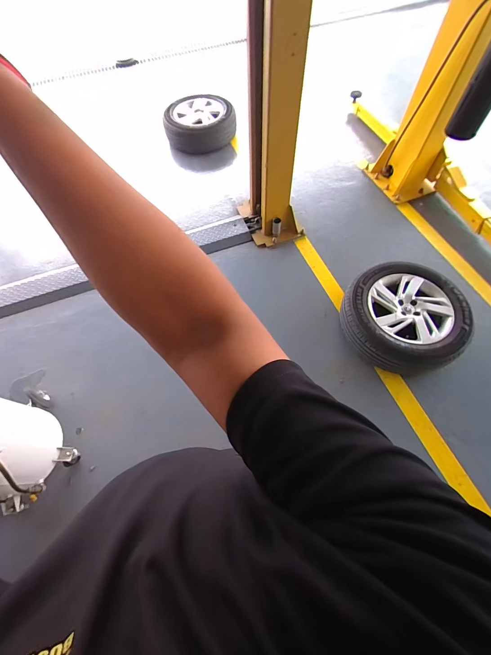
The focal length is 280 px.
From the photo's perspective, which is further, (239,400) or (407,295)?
(407,295)

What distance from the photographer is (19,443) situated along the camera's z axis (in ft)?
3.82

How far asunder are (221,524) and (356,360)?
145.2 centimetres

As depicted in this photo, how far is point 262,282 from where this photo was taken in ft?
6.40

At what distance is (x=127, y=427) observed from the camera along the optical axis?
4.766 ft

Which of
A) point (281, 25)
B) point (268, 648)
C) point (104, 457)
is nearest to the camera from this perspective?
point (268, 648)

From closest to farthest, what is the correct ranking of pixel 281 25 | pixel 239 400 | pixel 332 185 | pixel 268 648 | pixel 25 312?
pixel 268 648 < pixel 239 400 < pixel 281 25 < pixel 25 312 < pixel 332 185

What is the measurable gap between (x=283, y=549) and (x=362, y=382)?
59.64 inches

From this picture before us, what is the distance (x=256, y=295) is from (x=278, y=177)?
0.74 meters

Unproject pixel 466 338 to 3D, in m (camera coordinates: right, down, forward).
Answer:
(1.125, 0.058, 1.430)

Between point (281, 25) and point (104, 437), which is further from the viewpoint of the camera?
point (104, 437)

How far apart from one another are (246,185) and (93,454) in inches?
91.28

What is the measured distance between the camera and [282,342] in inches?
74.18

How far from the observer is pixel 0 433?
3.657ft

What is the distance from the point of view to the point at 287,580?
14.5 centimetres

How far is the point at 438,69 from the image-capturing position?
5.455ft

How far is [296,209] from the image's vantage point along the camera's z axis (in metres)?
2.31

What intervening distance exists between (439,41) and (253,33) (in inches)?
47.07

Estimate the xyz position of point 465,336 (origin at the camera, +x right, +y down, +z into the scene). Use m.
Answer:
(1.128, 0.045, 1.443)

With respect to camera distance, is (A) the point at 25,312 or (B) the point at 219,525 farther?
(A) the point at 25,312

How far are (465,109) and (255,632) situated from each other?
7.665 feet

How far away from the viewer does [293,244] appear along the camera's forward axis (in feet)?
6.59

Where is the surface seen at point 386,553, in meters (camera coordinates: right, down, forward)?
(0.070, 0.113, 0.141)
